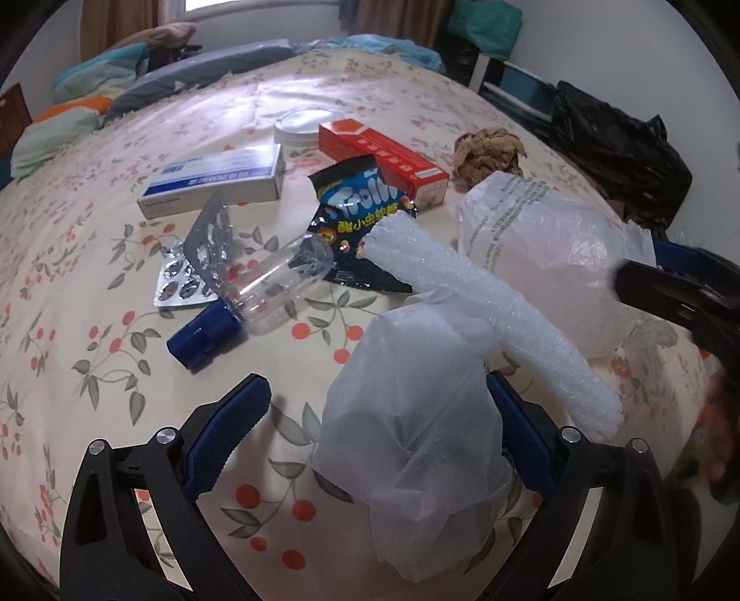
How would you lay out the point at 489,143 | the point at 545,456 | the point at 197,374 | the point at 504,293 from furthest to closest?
the point at 489,143, the point at 197,374, the point at 504,293, the point at 545,456

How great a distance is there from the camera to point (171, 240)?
18.0cm

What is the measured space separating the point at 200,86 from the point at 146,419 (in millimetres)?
829

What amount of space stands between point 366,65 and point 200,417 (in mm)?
795

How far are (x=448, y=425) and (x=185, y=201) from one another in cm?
24.3

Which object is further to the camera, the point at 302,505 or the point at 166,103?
the point at 166,103

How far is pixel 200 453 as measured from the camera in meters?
0.07

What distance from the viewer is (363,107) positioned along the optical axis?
0.36m

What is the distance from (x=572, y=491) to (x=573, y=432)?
0.087 feet

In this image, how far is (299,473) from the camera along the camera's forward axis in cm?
10.5

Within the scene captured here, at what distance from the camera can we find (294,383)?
13.0 centimetres

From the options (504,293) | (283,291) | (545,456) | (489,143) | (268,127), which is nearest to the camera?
(545,456)

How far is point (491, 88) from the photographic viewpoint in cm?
108.3

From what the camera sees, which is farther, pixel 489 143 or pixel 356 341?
pixel 489 143

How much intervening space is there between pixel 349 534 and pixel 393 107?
0.51m

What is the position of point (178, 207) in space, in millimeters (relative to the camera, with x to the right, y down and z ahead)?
(-161, -80, 194)

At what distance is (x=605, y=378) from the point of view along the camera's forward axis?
143 mm

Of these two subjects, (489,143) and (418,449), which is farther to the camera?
(489,143)

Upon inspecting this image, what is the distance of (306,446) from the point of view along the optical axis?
11.3 centimetres

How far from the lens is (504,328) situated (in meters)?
0.09

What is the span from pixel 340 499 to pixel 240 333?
0.321 ft

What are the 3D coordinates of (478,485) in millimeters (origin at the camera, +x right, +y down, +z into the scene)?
(33, 54, 67)

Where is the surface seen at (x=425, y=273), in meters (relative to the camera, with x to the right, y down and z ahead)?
(0.020, -0.010, 0.096)
